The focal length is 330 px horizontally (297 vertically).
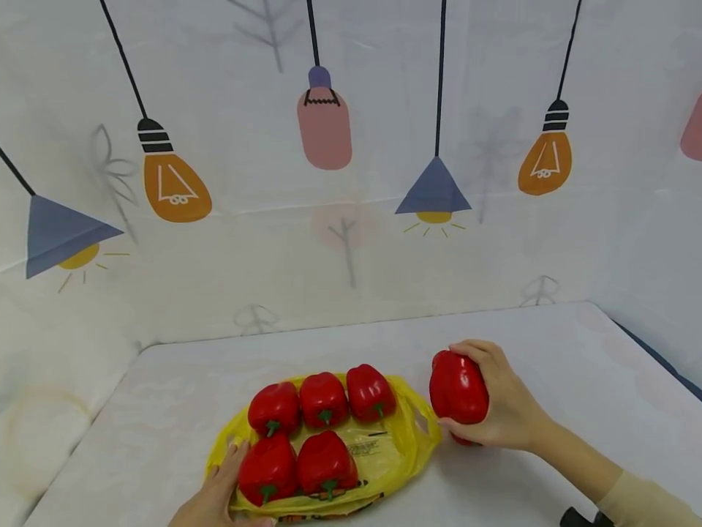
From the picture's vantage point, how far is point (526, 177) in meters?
0.56

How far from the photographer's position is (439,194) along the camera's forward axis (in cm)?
56.7

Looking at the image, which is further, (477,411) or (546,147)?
(546,147)

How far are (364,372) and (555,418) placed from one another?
0.31 m

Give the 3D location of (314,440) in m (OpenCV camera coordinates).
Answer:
(-0.049, 0.276, 0.476)

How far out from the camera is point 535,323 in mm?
676

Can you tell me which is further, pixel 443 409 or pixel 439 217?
pixel 439 217

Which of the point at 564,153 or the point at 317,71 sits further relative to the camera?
the point at 564,153

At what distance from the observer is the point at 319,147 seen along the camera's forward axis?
527 mm

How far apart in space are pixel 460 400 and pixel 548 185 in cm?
45.4

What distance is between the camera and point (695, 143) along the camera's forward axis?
0.48m

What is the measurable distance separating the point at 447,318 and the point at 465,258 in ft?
0.55

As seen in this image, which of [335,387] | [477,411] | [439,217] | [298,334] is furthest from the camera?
[298,334]

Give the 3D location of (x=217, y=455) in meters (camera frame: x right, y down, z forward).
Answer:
(-0.192, 0.311, 0.512)

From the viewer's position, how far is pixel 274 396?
531 mm

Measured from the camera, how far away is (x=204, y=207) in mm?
580

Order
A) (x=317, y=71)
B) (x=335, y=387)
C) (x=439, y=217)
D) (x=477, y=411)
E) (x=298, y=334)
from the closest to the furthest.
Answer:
(x=477, y=411) → (x=317, y=71) → (x=335, y=387) → (x=439, y=217) → (x=298, y=334)

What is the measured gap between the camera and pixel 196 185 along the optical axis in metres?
0.56

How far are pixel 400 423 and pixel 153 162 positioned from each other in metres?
0.57

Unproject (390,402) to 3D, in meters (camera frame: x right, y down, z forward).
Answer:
(0.066, 0.254, 0.544)

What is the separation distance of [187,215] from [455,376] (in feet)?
1.64

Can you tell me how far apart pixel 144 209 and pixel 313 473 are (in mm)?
513

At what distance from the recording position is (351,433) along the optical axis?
1.701 feet
